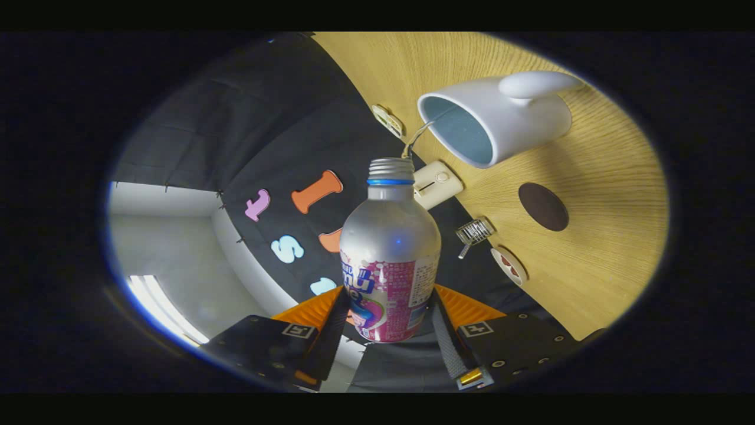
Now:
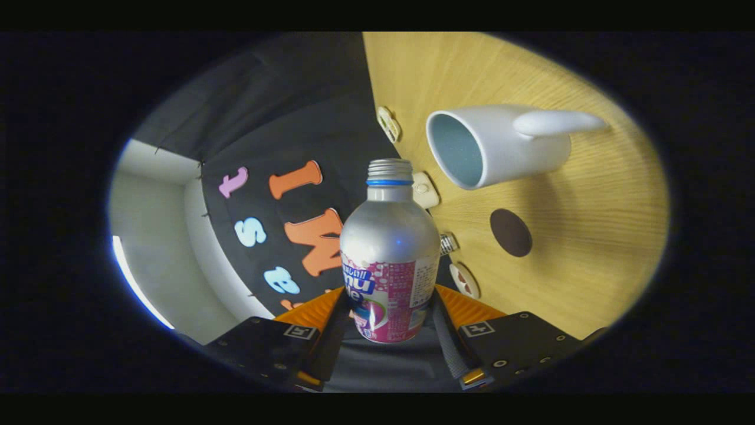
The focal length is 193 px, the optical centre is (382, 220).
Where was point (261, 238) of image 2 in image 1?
[299, 253]
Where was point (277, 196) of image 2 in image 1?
[304, 210]
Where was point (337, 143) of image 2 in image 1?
[348, 148]
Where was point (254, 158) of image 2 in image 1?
[271, 178]
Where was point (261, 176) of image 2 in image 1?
[282, 195]
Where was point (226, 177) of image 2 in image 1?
[249, 201]
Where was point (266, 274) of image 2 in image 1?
[313, 286]
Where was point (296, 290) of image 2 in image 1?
hidden
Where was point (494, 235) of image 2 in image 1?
[527, 212]
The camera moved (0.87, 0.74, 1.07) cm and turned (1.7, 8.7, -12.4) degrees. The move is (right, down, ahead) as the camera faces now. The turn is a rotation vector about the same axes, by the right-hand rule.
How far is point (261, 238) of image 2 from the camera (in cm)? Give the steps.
In image 1: (299, 253)
Lens distortion: too large to triangulate
Depth by eye ≈ 86.5 cm
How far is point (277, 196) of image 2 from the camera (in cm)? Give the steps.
In image 1: (304, 210)
Lens distortion: too large to triangulate
Depth by eye ≈ 83.2 cm
